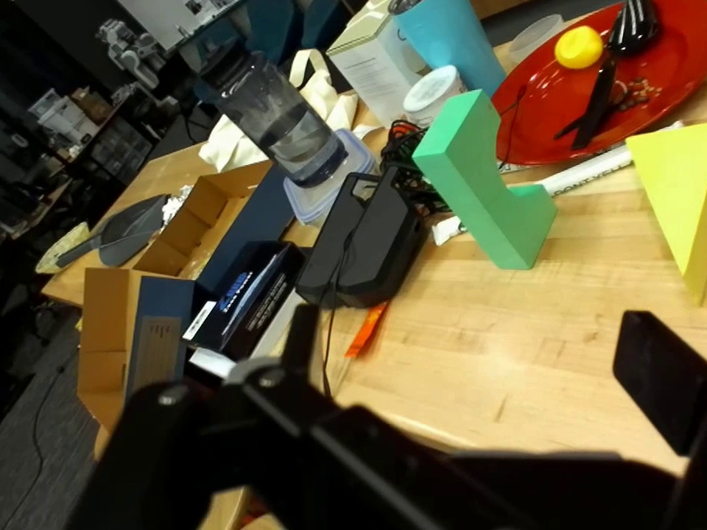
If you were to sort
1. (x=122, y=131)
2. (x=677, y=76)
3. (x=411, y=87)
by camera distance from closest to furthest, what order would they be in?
(x=677, y=76), (x=411, y=87), (x=122, y=131)

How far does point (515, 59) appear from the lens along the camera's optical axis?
739mm

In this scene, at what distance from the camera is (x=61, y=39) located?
632.2cm

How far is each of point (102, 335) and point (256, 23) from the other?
5.416 m

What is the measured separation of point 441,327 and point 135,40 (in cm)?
746.3

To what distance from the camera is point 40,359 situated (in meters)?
4.994

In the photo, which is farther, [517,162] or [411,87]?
[411,87]

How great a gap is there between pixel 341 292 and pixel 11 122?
252.85 inches

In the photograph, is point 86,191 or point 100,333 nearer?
point 100,333

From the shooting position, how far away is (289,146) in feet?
2.382

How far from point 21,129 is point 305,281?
635.2cm

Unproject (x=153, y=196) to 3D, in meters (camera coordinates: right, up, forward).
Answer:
(-0.558, 0.191, 1.531)

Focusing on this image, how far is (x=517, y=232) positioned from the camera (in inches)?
18.92

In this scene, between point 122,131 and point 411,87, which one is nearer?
point 411,87

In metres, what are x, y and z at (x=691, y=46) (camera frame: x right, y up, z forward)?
(0.332, 0.215, 0.518)

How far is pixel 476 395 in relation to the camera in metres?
0.454

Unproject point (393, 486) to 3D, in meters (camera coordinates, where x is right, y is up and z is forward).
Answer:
(0.006, -0.032, 0.078)

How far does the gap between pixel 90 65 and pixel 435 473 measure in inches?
296.30

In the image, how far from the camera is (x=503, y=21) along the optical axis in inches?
133.08

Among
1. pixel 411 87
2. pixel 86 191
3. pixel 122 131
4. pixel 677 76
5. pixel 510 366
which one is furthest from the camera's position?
pixel 122 131

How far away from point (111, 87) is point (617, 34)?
7137 mm

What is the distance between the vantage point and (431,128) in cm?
45.7

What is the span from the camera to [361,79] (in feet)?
2.662
